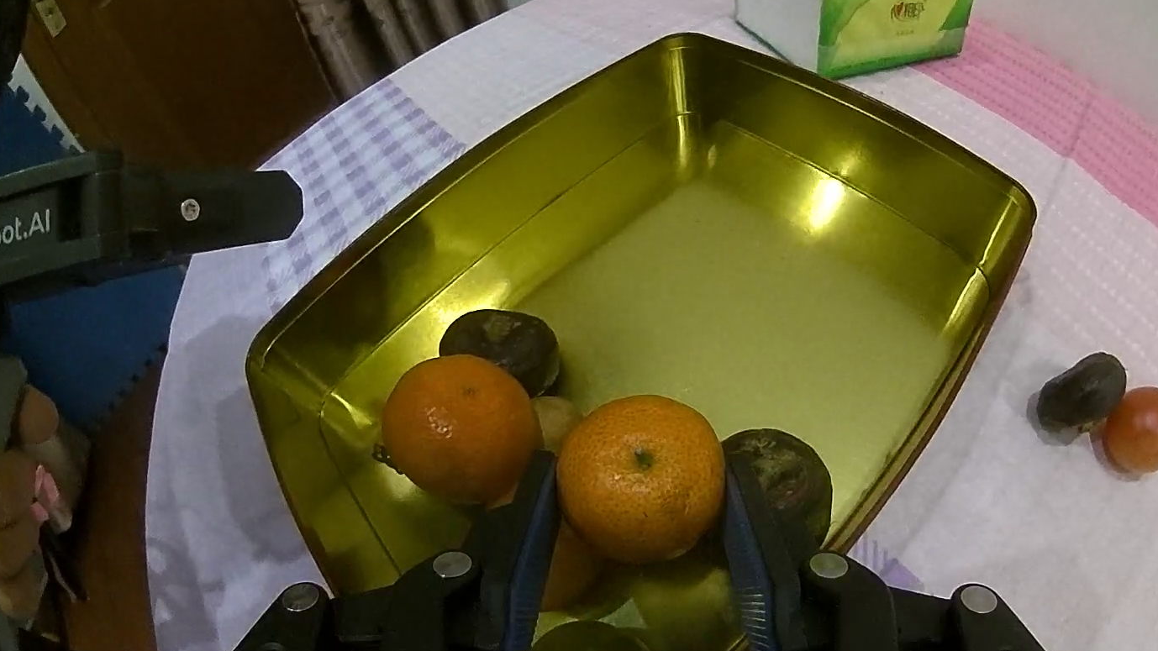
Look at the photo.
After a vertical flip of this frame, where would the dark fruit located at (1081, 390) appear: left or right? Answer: right
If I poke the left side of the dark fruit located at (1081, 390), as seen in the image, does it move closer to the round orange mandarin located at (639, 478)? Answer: no
